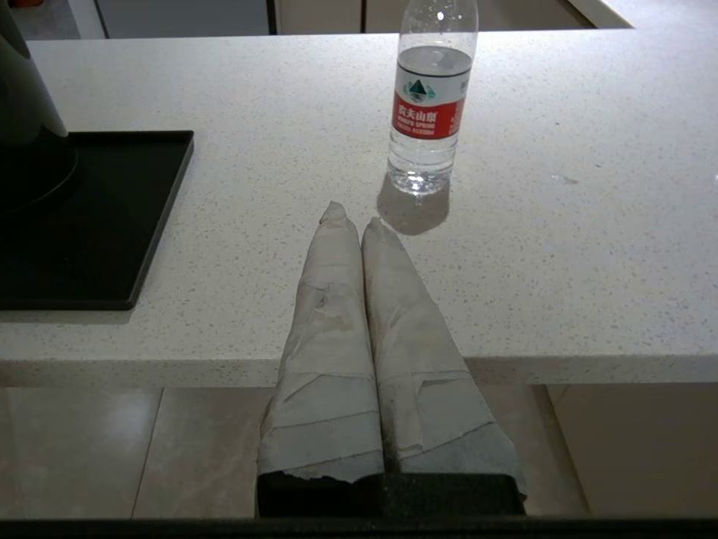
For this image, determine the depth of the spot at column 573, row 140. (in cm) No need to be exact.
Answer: 54
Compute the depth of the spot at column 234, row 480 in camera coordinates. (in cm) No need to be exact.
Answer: 106
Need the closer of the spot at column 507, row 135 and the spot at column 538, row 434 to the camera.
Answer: spot at column 507, row 135
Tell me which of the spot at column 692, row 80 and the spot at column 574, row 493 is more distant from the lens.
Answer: spot at column 574, row 493
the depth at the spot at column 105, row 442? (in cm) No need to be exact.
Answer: 110
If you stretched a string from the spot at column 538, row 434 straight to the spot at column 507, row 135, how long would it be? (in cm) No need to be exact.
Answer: 86
